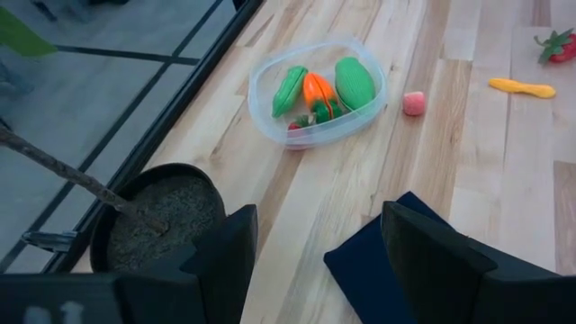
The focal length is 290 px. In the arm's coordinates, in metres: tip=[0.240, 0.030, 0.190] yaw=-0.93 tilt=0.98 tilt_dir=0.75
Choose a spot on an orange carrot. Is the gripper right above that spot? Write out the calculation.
Orange carrot: at (317, 90)
Where the gripper would land: (340, 310)
Gap right in the picture ≈ -0.002 m
Gap up in the picture ≈ 0.248 m
Picture right, in the arm's axes = (cos(yaw), sin(yaw)) = (cos(-0.93), sin(-0.93)) = (0.598, -0.802)
Picture up, in the arm's axes = (-sin(yaw), cos(yaw)) = (0.802, 0.598)
Move = gap right · picture right + gap up · picture up = -0.002 · (0.598, -0.802) + 0.248 · (0.802, 0.598) = (0.198, 0.150) m
Target = tip + move = (0.240, 0.030) + (0.198, 0.150) = (0.438, 0.180) m
Length of the move = √(0.198² + 0.150²) = 0.248 m
Lined up (within 0.02 m)? 0.248 ≥ 0.02, so no
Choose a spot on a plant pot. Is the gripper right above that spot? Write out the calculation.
Plant pot: at (157, 221)
Where the gripper would land: (340, 310)
Gap right in the picture ≈ -0.148 m
Gap up in the picture ≈ 0.059 m
Picture right, in the arm's axes = (cos(yaw), sin(yaw)) = (cos(-0.93), sin(-0.93)) = (0.598, -0.802)
Picture up, in the arm's axes = (-sin(yaw), cos(yaw)) = (0.802, 0.598)
Move = gap right · picture right + gap up · picture up = -0.148 · (0.598, -0.802) + 0.059 · (0.802, 0.598) = (-0.041, 0.154) m
Target = tip + move = (0.240, 0.030) + (-0.041, 0.154) = (0.199, 0.184) m
Length of the move = √((-0.041)² + 0.154²) = 0.159 m
Lined up (within 0.02 m)? 0.159 ≥ 0.02, so no
